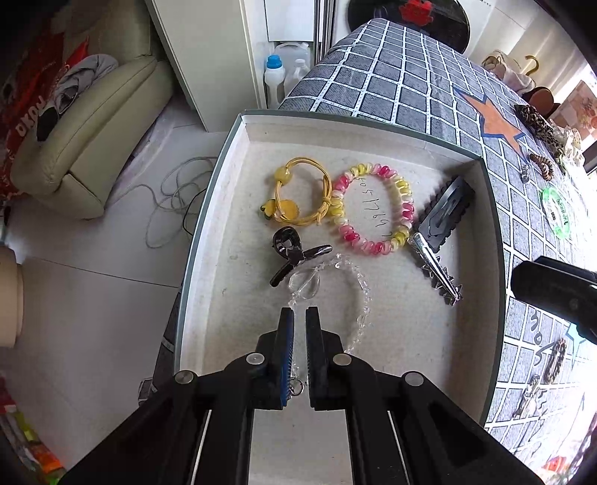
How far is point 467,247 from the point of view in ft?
0.51

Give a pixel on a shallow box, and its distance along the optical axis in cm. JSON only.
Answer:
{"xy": [489, 209], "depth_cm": 13.7}

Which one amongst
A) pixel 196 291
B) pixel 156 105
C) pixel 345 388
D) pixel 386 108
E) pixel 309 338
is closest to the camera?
pixel 345 388

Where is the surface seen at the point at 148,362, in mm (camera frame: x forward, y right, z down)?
(649, -568, 399)

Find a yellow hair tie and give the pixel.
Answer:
(302,196)

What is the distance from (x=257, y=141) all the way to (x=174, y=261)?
0.70 metres

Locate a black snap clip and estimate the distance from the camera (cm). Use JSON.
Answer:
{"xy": [446, 211], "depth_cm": 15.8}

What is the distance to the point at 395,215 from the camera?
0.16 meters

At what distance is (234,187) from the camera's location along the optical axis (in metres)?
0.17

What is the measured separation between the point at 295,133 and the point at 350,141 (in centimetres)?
4.6

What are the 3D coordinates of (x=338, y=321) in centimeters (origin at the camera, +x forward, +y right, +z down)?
(14.3, 2.4, 4.3)

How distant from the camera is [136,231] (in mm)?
759

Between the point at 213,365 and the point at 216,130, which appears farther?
the point at 216,130

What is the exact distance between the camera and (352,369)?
72 mm

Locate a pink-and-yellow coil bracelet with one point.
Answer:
[373,209]

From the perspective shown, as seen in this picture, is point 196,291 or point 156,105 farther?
point 156,105

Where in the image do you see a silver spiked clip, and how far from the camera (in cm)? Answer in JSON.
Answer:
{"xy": [435, 269], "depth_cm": 14.5}

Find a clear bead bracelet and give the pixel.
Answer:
[358,295]

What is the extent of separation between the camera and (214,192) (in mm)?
140

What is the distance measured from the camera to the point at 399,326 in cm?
14.2

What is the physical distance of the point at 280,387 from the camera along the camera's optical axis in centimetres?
7.0

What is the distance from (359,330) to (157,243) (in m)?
0.84
